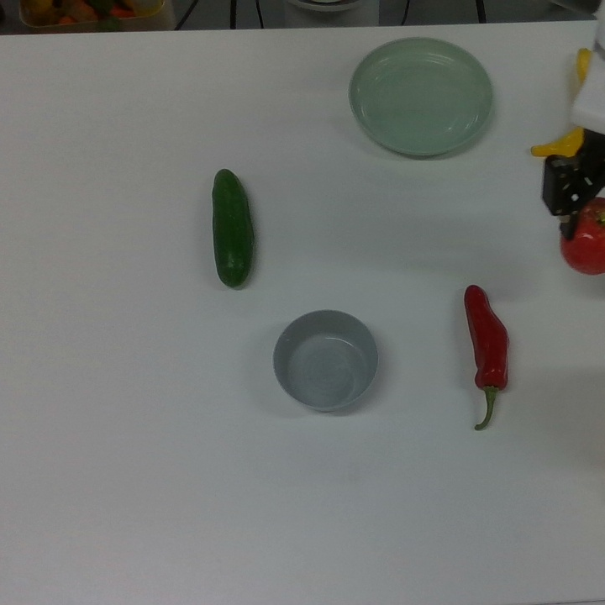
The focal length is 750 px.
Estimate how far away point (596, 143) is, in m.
0.699
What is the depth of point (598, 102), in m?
0.618
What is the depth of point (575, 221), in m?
0.779
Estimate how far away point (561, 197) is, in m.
0.744
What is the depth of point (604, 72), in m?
0.630
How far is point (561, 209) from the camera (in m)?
0.756
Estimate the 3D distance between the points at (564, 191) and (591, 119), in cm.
12.3
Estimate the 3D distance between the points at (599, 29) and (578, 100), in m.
0.069
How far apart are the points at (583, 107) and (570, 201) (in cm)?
15.7
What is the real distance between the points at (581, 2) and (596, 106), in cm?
8.8
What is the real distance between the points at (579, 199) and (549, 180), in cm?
3.7
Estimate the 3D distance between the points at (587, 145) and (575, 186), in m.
0.057
